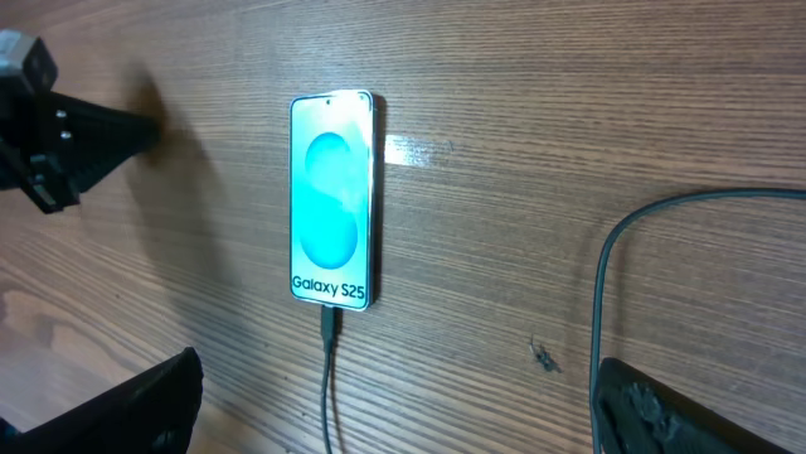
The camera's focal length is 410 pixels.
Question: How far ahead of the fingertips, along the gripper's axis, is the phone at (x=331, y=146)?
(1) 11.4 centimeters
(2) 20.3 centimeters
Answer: (2) 20.3 centimeters

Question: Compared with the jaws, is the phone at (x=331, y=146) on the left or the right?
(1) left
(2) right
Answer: (1) left

